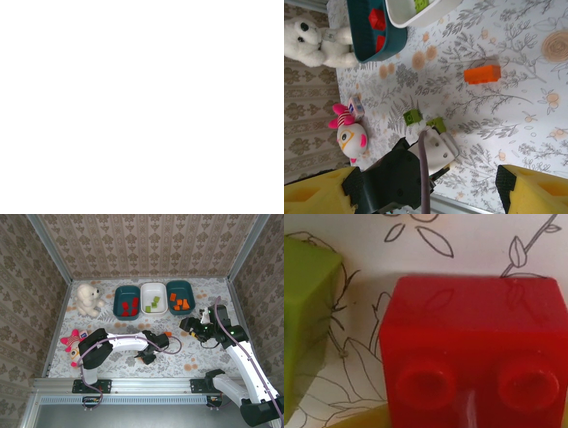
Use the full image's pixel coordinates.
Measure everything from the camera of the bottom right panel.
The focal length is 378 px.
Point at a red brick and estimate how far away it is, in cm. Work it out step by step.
Pixel: (478, 372)
Endpoints: (387, 396), (565, 396)
Size in pixels = 565 − 387 = 178 px
Real size ≈ 3.2 cm
Depth = focal length × real size ÷ size in pixels = 378 × 3.2 ÷ 178 = 6.8 cm
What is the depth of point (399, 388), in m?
0.06
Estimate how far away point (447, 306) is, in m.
0.07
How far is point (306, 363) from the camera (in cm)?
7.5
